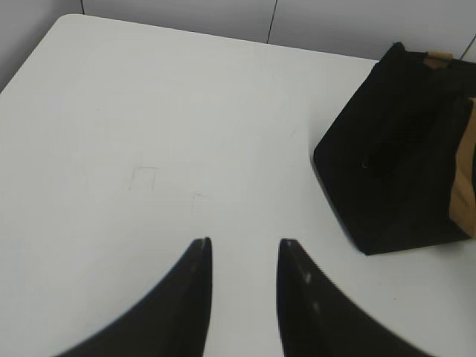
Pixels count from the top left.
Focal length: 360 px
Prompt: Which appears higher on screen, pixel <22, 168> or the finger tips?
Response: pixel <22, 168>

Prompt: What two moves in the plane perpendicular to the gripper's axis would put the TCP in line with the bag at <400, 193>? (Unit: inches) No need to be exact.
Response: right by 6 / down by 3

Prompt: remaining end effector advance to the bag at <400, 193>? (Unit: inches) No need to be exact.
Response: 9

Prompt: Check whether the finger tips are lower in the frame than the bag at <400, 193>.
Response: yes

